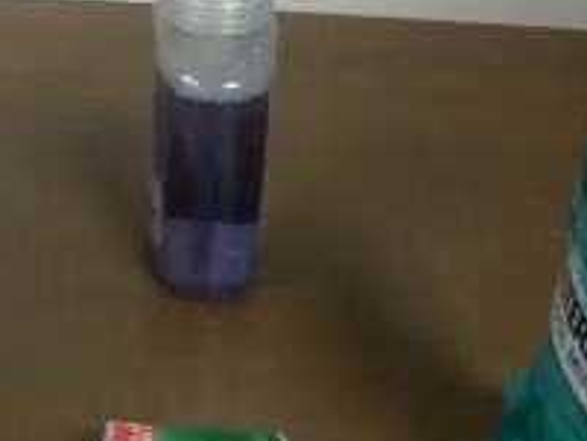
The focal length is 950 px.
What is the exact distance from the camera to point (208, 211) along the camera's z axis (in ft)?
1.181

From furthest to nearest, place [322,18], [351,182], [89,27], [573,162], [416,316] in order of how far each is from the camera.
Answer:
[322,18] > [89,27] > [573,162] > [351,182] > [416,316]

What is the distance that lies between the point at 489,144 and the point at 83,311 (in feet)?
0.790

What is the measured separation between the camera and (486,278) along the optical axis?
1.354 ft

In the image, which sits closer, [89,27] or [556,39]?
[89,27]

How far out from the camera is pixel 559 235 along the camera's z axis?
44.5 cm

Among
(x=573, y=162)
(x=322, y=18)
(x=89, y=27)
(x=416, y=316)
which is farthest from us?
(x=322, y=18)

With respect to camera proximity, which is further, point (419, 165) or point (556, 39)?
point (556, 39)

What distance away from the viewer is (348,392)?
0.351 meters

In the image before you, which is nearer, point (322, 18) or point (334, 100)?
point (334, 100)

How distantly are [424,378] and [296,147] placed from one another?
15.9 cm

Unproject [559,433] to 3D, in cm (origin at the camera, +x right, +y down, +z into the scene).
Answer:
(6.8, 5.4, 26.6)

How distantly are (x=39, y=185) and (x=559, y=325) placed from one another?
253 mm

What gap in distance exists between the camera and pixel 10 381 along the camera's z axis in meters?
0.331

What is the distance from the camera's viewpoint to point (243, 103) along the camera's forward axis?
33.8 cm

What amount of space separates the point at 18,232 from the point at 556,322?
0.754 ft

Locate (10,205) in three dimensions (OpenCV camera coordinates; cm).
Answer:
(-12.7, -0.6, 41.4)

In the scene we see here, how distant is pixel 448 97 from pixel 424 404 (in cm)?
23.9

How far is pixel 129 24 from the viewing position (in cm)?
58.0

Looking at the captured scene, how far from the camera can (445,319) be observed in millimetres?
389

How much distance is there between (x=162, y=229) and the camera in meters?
0.373

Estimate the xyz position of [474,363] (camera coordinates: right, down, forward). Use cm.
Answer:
(6.5, 5.1, 37.0)

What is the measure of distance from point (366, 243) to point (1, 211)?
160 mm
